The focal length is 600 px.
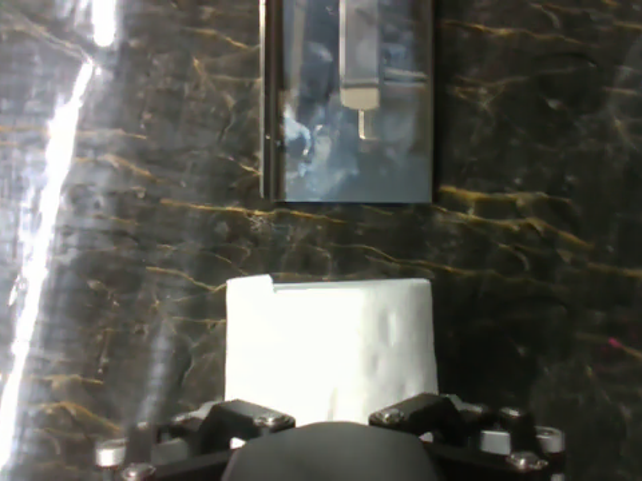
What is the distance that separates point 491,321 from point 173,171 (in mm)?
209

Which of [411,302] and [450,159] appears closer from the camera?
[411,302]

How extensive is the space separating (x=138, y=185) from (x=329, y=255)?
12.2 cm

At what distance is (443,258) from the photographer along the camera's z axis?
1.167 feet

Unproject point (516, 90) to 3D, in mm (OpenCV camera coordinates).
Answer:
(118, -90, 360)

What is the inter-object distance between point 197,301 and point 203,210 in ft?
0.18

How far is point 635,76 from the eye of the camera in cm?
35.7

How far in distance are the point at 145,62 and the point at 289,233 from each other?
136mm

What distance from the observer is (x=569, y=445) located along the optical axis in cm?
34.6

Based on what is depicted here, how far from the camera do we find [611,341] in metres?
0.35

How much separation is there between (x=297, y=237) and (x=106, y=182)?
0.12m

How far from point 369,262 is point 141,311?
13.8 cm

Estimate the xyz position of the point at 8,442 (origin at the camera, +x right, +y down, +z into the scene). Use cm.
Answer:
(-18.2, 11.8, 36.1)

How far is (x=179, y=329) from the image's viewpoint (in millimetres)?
360

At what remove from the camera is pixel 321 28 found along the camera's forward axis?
1.187ft

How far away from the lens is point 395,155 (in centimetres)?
35.5

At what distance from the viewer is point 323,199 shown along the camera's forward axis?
1.172 ft

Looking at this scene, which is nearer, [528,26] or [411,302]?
[411,302]

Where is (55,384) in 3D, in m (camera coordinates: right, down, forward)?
(-0.155, 0.084, 0.362)

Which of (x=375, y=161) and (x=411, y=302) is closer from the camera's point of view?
(x=411, y=302)

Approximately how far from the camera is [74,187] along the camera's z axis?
0.37m
